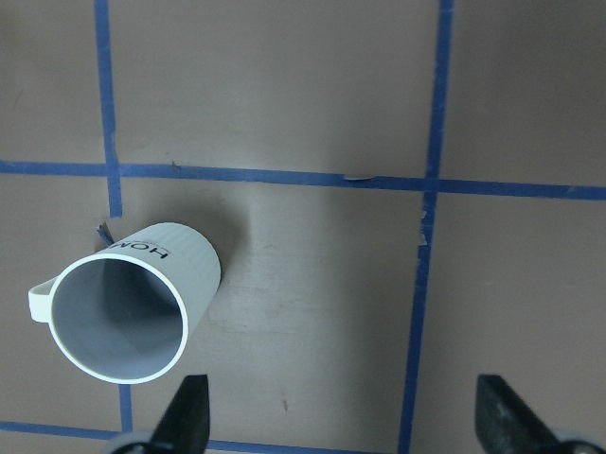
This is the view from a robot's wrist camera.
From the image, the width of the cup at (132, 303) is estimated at 3.1 inches.
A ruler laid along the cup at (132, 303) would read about 4.6 inches.
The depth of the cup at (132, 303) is 13.2 inches.
